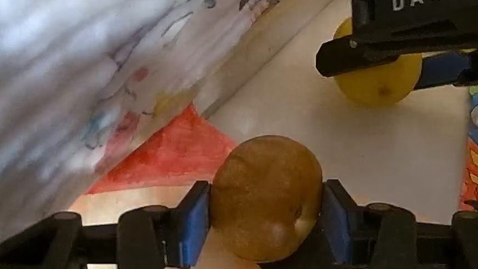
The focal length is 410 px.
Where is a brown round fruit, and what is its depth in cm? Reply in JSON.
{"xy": [267, 185], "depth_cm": 13.3}
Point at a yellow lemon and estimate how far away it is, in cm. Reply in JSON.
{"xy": [383, 85], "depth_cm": 21.2}
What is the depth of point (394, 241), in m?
0.082
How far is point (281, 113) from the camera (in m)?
0.242
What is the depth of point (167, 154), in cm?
19.4
